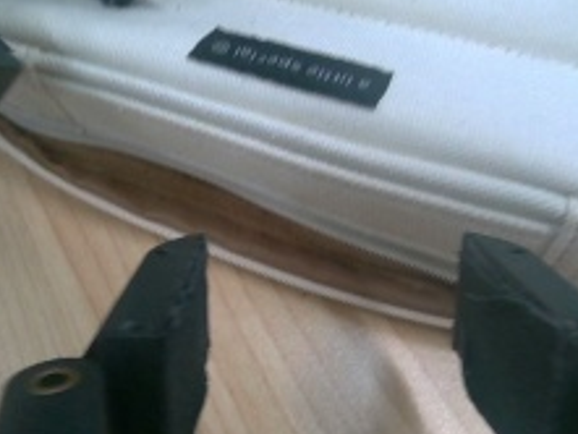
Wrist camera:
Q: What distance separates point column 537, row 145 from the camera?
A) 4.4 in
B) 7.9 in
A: A)
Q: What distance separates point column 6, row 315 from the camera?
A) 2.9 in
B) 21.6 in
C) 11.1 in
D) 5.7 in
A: D)
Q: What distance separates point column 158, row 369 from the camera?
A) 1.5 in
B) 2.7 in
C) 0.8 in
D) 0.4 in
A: B)
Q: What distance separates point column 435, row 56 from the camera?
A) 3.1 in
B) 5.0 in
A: B)
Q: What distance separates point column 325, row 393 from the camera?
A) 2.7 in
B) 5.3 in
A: B)
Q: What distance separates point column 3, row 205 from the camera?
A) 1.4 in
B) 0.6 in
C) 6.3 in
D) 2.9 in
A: C)
